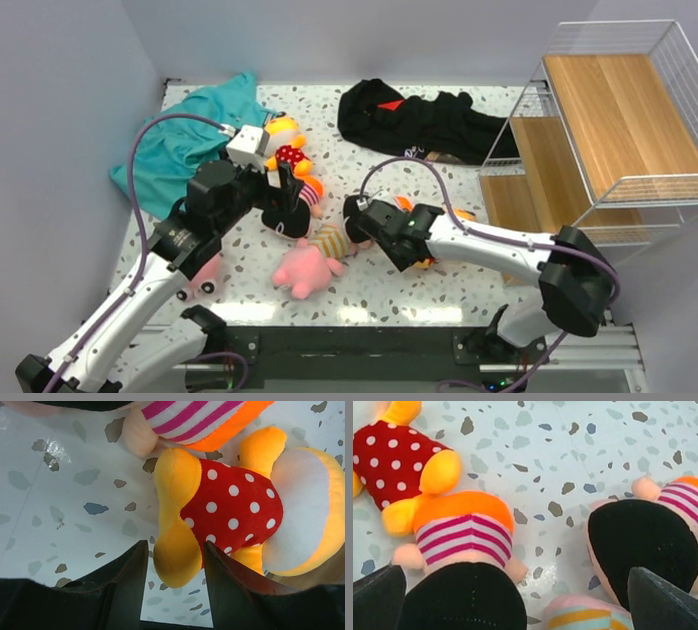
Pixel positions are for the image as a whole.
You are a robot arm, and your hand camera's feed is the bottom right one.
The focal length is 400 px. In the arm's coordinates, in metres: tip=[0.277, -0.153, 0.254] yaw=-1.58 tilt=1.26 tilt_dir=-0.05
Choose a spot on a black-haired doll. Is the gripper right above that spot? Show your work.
Black-haired doll: pixel (460, 599)
Going straight down, the gripper lands at: (490, 628)
Gap right in the picture: about -0.022 m
Gap up in the picture: about 0.020 m
Picture right, in the arm's axes = (cos(yaw), sin(yaw)) = (cos(-1.58), sin(-1.58)) = (-0.009, -1.000)
Picture up, in the arm's axes = (-sin(yaw), cos(yaw)) = (1.000, -0.009)
Move = gap right * picture right + gap up * picture up = -0.022 * (-0.009, -1.000) + 0.020 * (1.000, -0.009) = (0.020, 0.022) m
Goal = tip + move = (0.277, -0.153) + (0.020, 0.022) = (0.297, -0.131) m
Length of the move = sqrt(0.020^2 + 0.022^2) = 0.030 m
Lined up (within 0.02 m)? 0.030 >= 0.02, so no
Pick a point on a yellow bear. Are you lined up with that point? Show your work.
Yellow bear: pixel (380, 447)
Going straight down, the gripper lands at: (490, 628)
Gap right in the picture: about -0.105 m
Gap up in the picture: about 0.157 m
Picture right, in the arm's axes = (cos(yaw), sin(yaw)) = (cos(-1.58), sin(-1.58)) = (-0.009, -1.000)
Picture up, in the arm's axes = (-sin(yaw), cos(yaw)) = (1.000, -0.009)
Move = gap right * picture right + gap up * picture up = -0.105 * (-0.009, -1.000) + 0.157 * (1.000, -0.009) = (0.158, 0.104) m
Goal = tip + move = (0.277, -0.153) + (0.158, 0.104) = (0.435, -0.049) m
Length of the move = sqrt(0.158^2 + 0.104^2) = 0.189 m
Lined up (within 0.02 m)? 0.189 >= 0.02, so no
